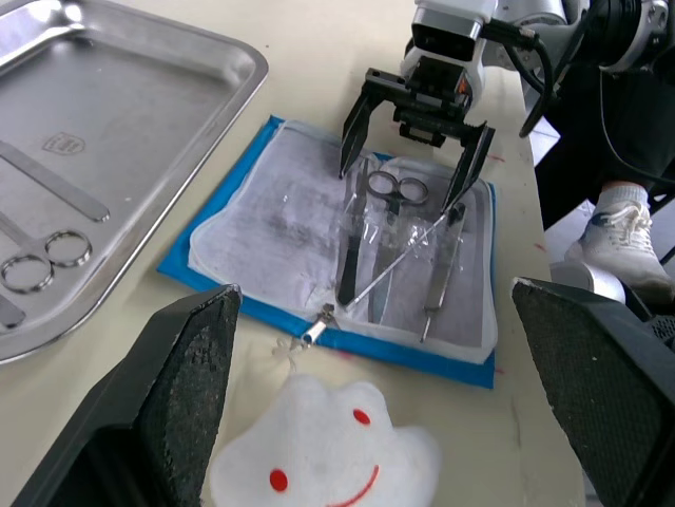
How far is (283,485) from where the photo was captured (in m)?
0.132

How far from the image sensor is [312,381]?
0.161 meters

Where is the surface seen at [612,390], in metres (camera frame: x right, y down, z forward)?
(0.044, 0.022, 0.066)

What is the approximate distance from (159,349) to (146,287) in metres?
0.166

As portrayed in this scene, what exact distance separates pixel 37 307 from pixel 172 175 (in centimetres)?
11.2

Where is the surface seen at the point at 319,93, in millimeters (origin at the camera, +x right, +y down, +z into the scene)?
(-17, -140, 364)

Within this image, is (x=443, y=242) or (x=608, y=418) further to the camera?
(x=443, y=242)

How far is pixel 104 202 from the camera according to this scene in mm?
252

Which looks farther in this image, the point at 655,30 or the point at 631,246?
the point at 631,246

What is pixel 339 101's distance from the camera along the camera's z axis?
0.360 m

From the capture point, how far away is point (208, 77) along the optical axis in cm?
36.0

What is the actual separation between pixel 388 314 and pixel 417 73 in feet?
0.576

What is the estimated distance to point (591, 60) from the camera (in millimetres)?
343

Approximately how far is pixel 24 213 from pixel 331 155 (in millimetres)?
195

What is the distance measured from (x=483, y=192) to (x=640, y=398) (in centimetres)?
26.3

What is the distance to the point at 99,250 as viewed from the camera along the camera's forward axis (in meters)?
0.225

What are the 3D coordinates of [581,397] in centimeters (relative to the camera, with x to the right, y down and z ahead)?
(4.4, 2.6, 7.4)

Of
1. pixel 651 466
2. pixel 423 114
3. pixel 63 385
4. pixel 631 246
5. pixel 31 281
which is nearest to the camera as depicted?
pixel 651 466

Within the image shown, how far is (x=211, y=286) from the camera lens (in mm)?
217

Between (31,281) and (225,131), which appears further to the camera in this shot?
(225,131)

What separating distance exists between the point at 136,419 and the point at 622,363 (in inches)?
2.82

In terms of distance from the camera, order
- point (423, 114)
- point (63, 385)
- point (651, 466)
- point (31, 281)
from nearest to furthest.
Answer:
point (651, 466) < point (63, 385) < point (31, 281) < point (423, 114)

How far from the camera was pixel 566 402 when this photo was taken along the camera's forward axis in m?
0.079
